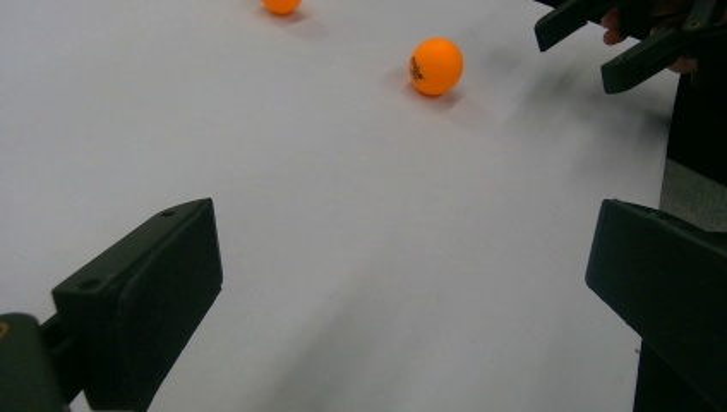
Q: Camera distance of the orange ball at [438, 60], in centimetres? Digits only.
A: 26.2
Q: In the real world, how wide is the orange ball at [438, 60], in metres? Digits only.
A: 0.037
